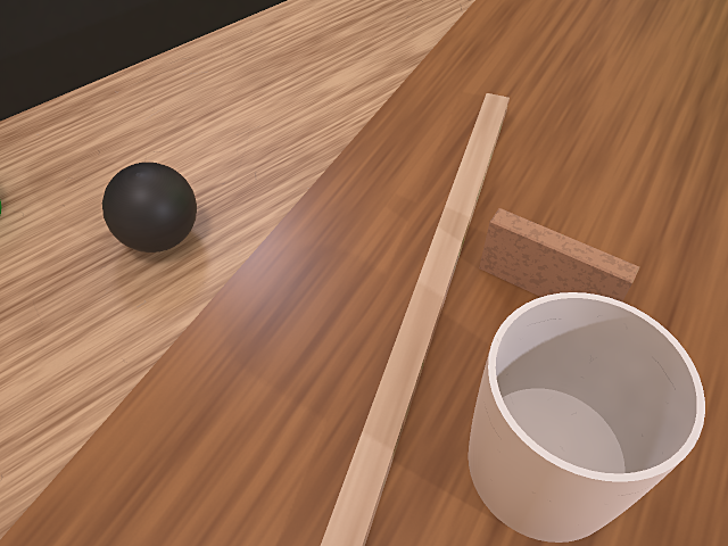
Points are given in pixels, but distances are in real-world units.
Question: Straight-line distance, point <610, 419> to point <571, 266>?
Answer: About 6.5 centimeters

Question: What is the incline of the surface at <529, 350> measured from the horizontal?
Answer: About 88°

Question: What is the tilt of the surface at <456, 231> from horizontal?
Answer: About 0°

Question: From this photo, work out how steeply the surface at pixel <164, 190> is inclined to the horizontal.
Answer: About 37°

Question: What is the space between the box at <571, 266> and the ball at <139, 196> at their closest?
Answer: About 13.7 centimeters

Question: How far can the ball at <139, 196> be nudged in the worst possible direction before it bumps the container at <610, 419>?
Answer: About 15.6 centimeters

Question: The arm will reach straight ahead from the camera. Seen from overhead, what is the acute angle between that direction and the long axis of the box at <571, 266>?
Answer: About 58°

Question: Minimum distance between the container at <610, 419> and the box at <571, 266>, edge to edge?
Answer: About 4.2 centimeters

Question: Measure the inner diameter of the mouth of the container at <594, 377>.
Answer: About 6.0 centimeters

